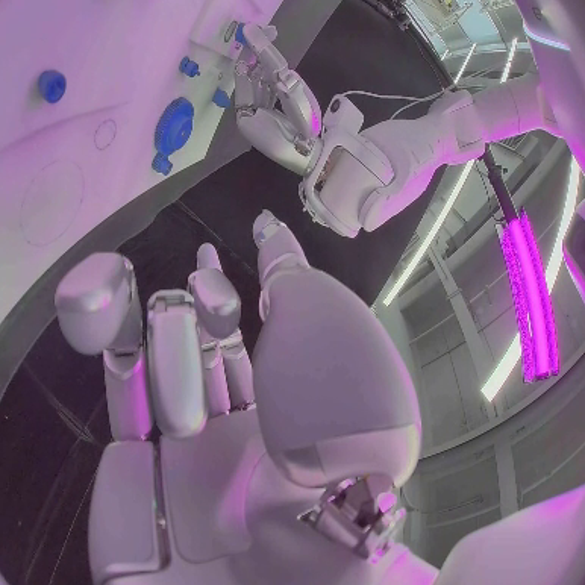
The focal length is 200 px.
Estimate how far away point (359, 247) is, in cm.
114.7
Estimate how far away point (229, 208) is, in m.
1.01
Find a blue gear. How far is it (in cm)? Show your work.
Pixel: (175, 125)
Opposite edges: (155, 167), (188, 100)
Size in the image = √((188 − 155)² + (167 − 100)²) = 75 px
Physical size ≈ 7.7 cm
Distance = focal length × physical size ÷ size in the image = 200 × 7.7 ÷ 75 = 20.5 cm
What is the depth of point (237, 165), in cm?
94.4
